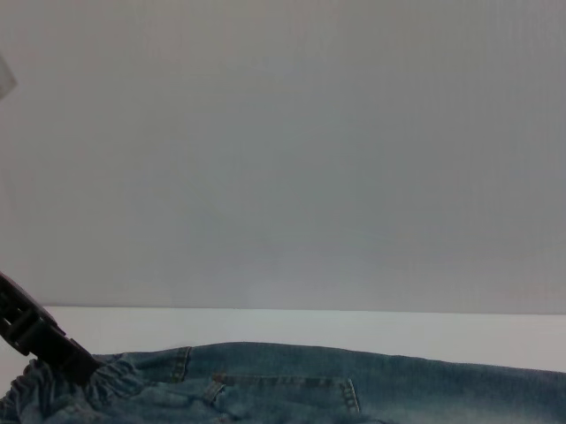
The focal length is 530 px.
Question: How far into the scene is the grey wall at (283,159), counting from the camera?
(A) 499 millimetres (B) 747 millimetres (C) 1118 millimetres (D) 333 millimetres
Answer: (A)

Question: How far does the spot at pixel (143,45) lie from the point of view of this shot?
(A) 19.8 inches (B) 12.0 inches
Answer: (A)

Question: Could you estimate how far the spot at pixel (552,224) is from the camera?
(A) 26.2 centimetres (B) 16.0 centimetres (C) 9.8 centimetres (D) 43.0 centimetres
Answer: (D)

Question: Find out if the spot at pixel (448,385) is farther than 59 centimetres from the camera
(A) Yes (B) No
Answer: (B)

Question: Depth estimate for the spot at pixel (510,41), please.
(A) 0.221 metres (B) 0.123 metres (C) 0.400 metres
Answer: (C)

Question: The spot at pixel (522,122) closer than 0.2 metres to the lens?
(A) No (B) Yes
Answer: (A)

